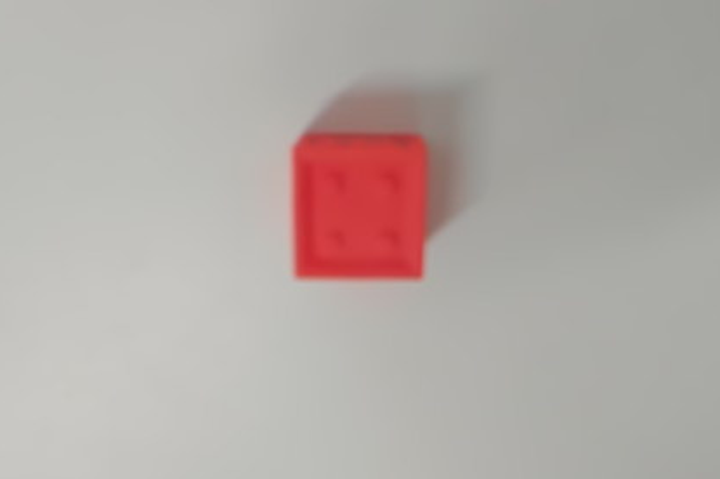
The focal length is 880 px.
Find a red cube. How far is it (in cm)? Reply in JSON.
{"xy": [360, 184], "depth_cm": 35.2}
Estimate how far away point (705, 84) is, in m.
0.385
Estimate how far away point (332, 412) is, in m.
0.433
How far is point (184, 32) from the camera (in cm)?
38.3
